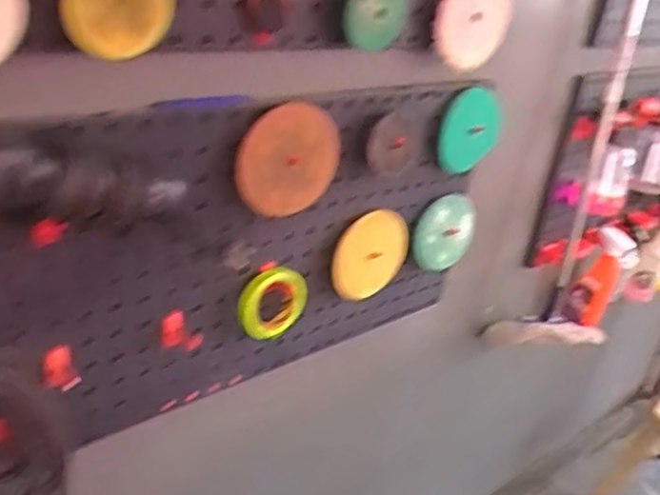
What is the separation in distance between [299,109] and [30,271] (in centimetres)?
34.9

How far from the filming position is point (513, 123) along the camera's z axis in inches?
48.92

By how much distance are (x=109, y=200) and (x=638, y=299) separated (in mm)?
1560

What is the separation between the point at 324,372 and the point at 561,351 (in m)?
0.72

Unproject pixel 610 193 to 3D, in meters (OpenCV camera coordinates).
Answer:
(0.582, -0.112, 1.377)

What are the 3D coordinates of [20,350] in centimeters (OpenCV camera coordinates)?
(-33.5, 11.2, 71.8)

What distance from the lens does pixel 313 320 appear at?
1.04m

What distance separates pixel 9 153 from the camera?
56.7 centimetres

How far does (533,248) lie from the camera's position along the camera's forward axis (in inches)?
57.16

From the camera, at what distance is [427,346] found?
1.24 meters

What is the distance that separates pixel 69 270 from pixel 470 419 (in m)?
1.13

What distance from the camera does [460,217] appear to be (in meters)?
1.14

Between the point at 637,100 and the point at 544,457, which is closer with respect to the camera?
the point at 637,100

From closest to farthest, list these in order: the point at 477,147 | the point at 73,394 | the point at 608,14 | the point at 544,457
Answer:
the point at 73,394 < the point at 477,147 < the point at 608,14 < the point at 544,457

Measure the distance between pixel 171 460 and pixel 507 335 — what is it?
743 millimetres

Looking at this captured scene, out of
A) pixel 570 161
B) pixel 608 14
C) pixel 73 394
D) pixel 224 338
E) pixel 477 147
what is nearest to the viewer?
pixel 73 394

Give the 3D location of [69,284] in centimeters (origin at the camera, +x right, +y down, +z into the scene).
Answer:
(-28.2, 4.0, 71.7)

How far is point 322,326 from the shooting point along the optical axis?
1057 millimetres

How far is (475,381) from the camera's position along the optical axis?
152.4cm

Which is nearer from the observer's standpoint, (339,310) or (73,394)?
(73,394)

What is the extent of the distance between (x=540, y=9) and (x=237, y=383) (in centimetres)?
80.8

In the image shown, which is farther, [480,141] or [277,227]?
[480,141]

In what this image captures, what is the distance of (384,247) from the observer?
100.3cm
